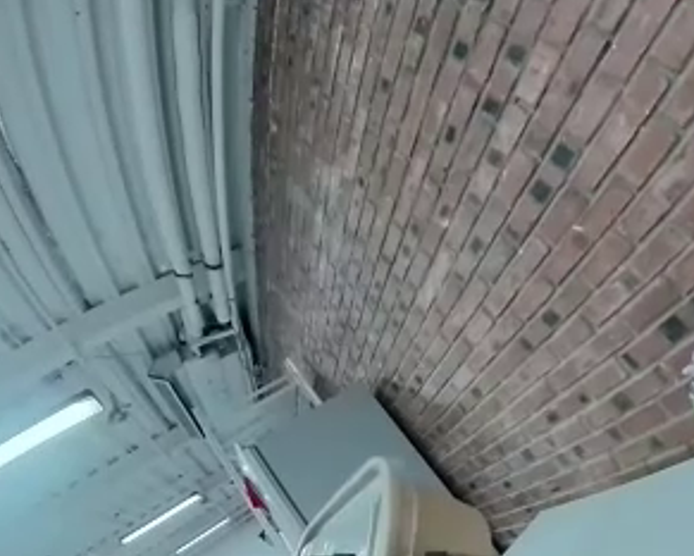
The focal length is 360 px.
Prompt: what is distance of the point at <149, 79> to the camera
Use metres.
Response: Its depth is about 1.20 metres.

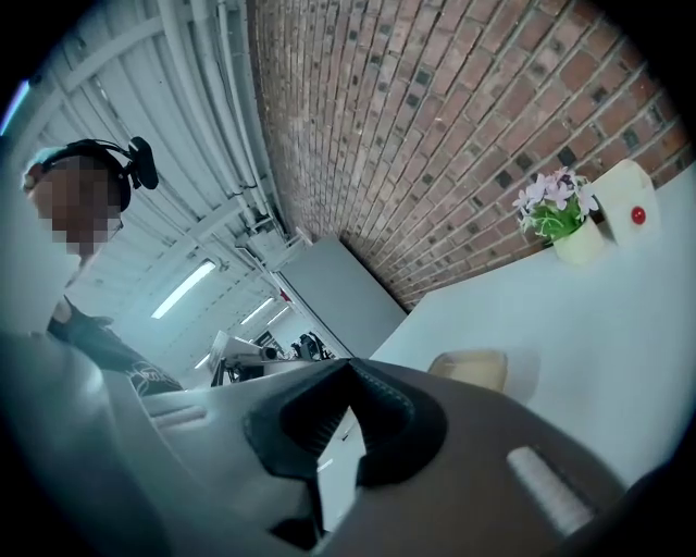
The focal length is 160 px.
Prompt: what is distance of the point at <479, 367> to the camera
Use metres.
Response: Its depth is about 0.24 metres.

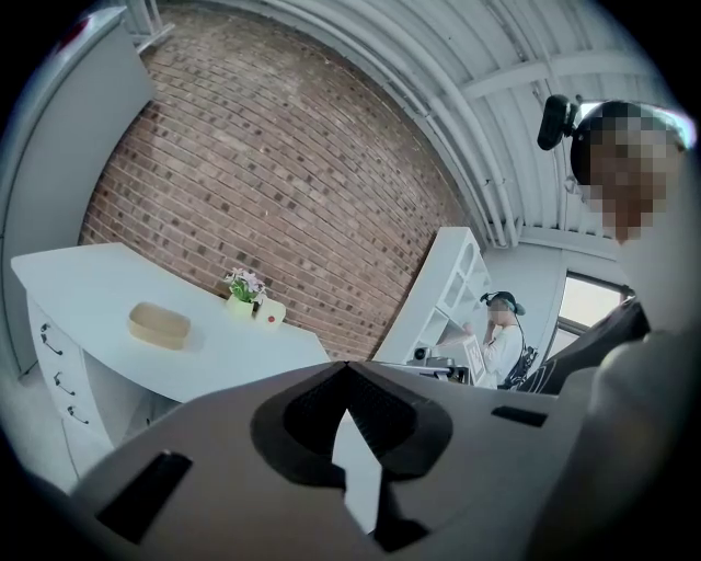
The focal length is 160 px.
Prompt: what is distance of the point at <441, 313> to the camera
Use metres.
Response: Its depth is about 1.09 metres.

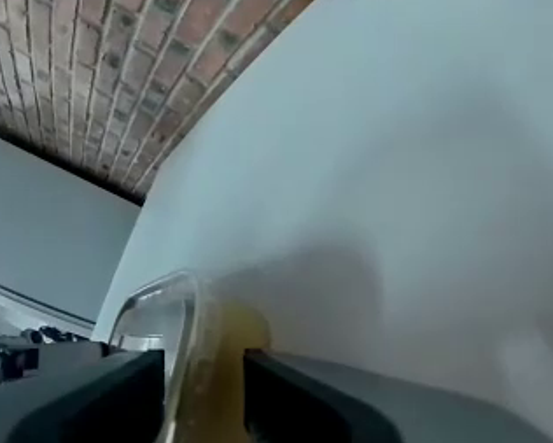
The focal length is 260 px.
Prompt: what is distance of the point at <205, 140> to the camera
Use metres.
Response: Its depth is about 0.43 metres.

